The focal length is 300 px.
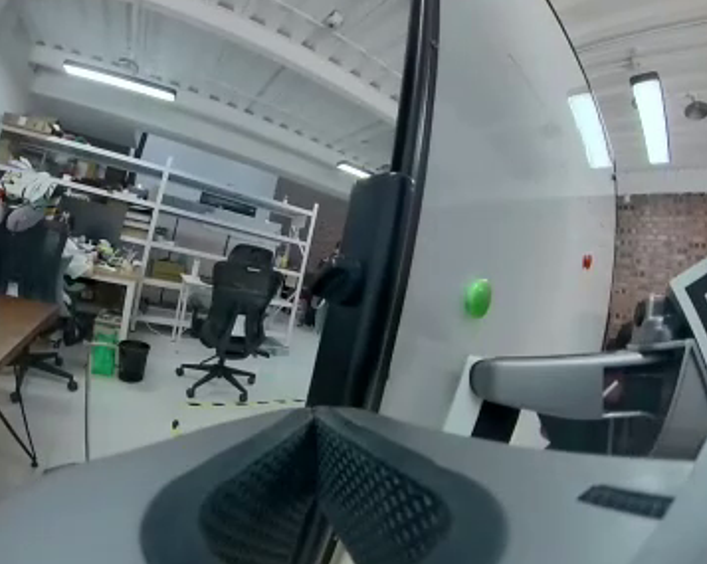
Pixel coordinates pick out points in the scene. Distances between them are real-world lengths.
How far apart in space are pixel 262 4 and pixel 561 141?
2.85 meters

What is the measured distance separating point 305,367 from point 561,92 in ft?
12.81

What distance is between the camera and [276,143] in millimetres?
4568

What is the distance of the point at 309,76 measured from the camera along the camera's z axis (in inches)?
102.93

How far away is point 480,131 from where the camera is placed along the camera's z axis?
246 millimetres

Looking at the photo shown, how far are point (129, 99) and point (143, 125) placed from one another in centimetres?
45.8

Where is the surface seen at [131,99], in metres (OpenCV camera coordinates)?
(-3.281, -2.718, 3.272)

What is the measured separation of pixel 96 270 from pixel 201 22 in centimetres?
242.4

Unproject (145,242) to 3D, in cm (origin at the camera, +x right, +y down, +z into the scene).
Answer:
(-259.5, -46.4, 319.9)

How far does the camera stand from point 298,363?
4009 mm

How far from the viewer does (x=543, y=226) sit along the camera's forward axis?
1.203 ft

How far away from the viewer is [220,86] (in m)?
3.30

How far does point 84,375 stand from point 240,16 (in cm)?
349.7

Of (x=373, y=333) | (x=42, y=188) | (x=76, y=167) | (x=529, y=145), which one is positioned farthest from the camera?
(x=76, y=167)

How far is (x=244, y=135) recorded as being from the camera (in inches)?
171.35

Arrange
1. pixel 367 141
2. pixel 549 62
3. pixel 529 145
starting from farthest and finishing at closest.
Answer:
pixel 367 141 → pixel 549 62 → pixel 529 145

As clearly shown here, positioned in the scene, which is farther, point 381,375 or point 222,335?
point 222,335

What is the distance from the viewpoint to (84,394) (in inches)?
66.14

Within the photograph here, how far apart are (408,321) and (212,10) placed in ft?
10.38

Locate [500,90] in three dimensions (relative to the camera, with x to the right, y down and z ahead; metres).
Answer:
(0.163, -0.201, 0.273)

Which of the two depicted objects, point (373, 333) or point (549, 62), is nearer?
point (373, 333)

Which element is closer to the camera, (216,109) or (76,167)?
(76,167)

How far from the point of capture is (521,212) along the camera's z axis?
31.3cm
